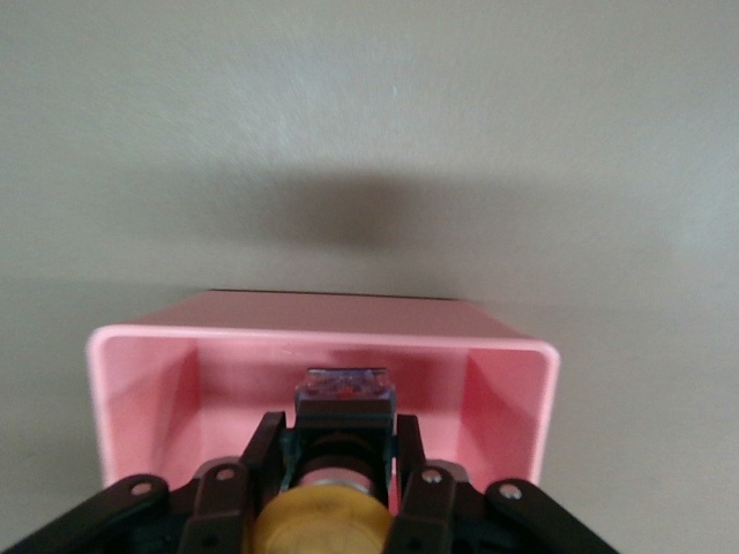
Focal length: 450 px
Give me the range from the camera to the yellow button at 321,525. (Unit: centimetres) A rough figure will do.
10 cm

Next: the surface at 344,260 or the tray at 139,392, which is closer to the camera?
the tray at 139,392

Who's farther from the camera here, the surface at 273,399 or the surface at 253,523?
the surface at 273,399

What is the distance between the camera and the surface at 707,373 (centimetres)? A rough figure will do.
23 cm

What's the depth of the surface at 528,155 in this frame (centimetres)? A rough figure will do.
20 cm

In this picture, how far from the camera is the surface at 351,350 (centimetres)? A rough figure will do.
21 cm

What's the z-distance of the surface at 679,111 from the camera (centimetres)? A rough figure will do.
20 cm

